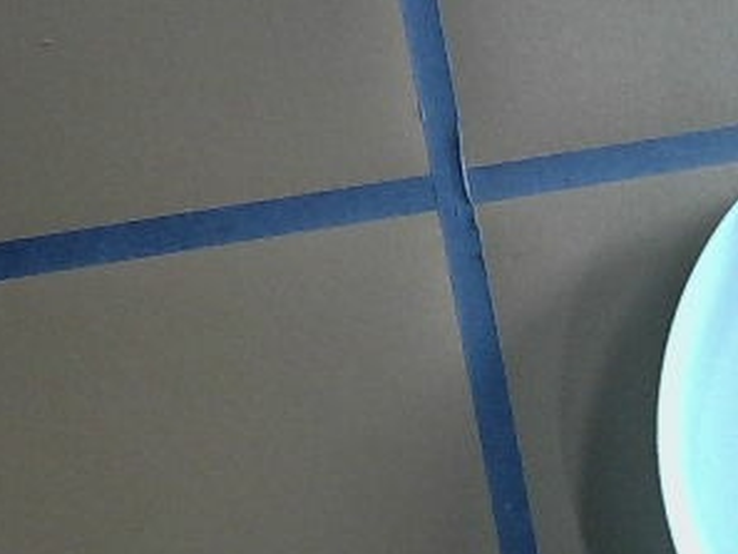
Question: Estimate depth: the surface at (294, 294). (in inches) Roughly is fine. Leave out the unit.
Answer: 12

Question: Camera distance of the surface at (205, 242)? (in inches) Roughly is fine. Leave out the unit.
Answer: 12

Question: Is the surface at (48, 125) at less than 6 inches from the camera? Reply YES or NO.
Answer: NO

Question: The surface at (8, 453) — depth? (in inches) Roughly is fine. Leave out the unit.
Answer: 12

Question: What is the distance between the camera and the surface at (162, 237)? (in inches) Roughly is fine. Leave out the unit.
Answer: 12

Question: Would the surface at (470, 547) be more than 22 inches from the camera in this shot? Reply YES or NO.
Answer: NO

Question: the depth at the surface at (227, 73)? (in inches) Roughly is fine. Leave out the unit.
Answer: 12

